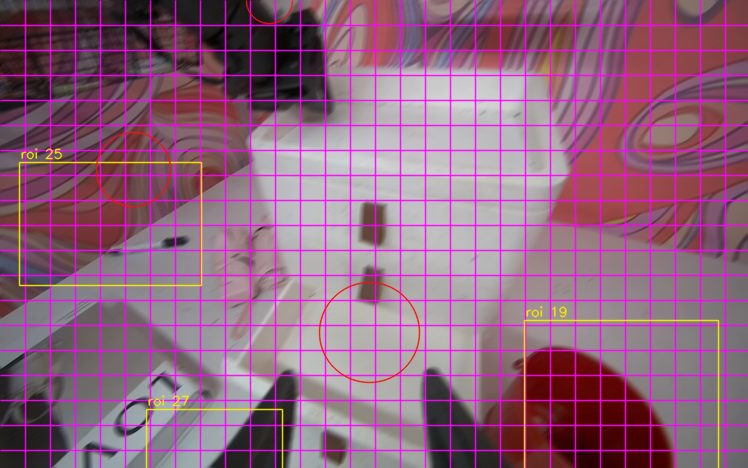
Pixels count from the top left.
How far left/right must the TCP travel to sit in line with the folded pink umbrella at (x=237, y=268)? left 208 millimeters
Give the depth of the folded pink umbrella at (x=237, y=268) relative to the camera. 434 millimeters
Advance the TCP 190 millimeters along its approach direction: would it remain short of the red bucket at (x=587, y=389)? no
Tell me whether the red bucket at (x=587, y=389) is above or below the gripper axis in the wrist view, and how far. down 140 millimeters
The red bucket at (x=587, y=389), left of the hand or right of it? right
